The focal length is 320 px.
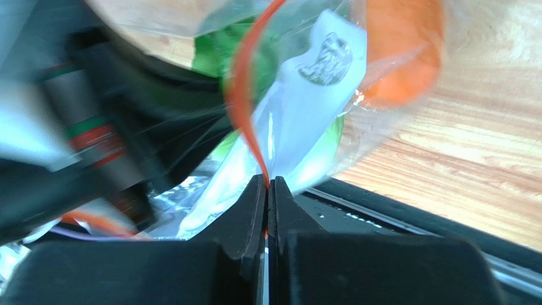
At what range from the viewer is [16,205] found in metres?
0.116

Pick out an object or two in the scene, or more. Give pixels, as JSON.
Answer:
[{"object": "zip strip", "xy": [240, 102]}]

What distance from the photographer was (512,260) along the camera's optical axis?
31.7 centimetres

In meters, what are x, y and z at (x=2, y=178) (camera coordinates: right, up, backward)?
(-0.097, -0.009, -0.112)

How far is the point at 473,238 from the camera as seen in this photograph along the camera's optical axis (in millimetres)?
326

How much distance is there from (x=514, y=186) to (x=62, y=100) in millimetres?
339

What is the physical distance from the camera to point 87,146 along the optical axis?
11.9 cm

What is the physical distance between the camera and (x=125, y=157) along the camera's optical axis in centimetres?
13.1

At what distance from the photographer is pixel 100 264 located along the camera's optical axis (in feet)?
0.107

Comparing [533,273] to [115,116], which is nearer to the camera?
[115,116]

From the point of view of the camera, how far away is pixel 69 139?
115 mm

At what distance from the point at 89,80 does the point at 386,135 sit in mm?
273

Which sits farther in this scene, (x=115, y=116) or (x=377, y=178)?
(x=377, y=178)

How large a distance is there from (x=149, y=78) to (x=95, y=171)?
4.5 cm

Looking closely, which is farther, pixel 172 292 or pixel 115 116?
pixel 115 116

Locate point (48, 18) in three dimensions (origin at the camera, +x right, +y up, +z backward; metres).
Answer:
(-0.074, 0.045, -0.103)

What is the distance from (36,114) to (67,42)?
2.7 cm

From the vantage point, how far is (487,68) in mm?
253
